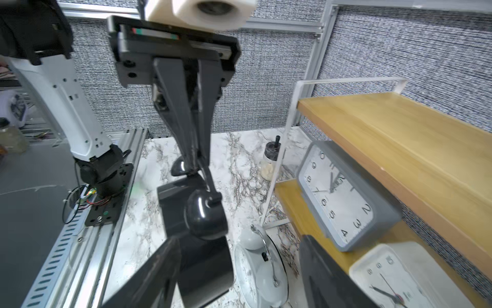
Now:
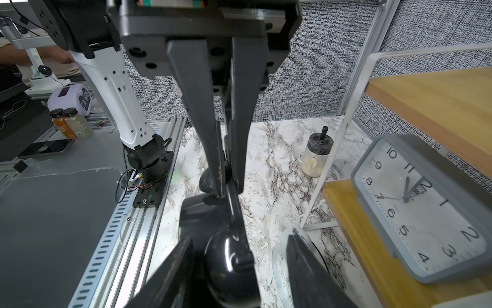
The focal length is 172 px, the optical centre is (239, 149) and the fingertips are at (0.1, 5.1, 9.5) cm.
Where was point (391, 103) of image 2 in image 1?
[313, 118]
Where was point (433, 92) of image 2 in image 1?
[338, 110]
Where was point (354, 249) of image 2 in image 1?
[299, 235]
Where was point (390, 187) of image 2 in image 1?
[322, 182]
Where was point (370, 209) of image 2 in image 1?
[310, 202]
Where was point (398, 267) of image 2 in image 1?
[330, 244]
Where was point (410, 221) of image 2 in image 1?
[335, 207]
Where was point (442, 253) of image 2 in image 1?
[354, 226]
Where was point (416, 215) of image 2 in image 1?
[338, 201]
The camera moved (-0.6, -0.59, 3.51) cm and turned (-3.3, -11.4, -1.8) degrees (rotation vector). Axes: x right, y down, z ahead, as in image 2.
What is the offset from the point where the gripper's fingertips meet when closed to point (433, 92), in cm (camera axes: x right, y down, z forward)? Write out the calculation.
In image 1: (338, 110)
Lens distortion: small
Without the rotation = (338, 110) rotated by (3.3, 11.4, 1.8) degrees = (394, 97)
Disparity in x = 394 − 433 = -39 px
Pixels from centre = 394 − 239 = 155 px
Depth = (focal length × move right − pixels from centre × move ahead) / disparity = (172 × (-0.6) − 155 × 3.51) / (-39) = (-103.2 − 544.05) / (-39) = -647.25 / (-39) = 16.6 cm
Right of the camera ≈ 18.8 cm
Down from the camera ≈ -5.1 cm
Offset = (right, down, depth) − fingertips = (18.8, -5.1, 16.6) − (0.1, 5.1, 9.5) = (18.7, -10.2, 7.1) cm
Would closing now pinch that exact spot? no
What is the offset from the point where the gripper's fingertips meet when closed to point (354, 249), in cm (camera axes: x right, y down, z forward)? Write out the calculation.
In image 1: (299, 235)
Lens distortion: small
Without the rotation = (299, 235) rotated by (3.3, 11.4, 1.8) degrees = (335, 233)
Disparity in x = 335 − 354 = -19 px
Pixels from centre = 335 − 239 = 96 px
Depth = (focal length × move right − pixels from centre × move ahead) / disparity = (172 × (-0.6) − 96 × 3.51) / (-19) = (-103.2 − 336.96) / (-19) = -440.16 / (-19) = 23.2 cm
Right of the camera ≈ 15.5 cm
Down from the camera ≈ 12.6 cm
Offset = (right, down, depth) − fingertips = (15.5, 12.6, 23.2) − (0.1, 5.1, 9.5) = (15.4, 7.5, 13.7) cm
Would closing now pinch that exact spot? no
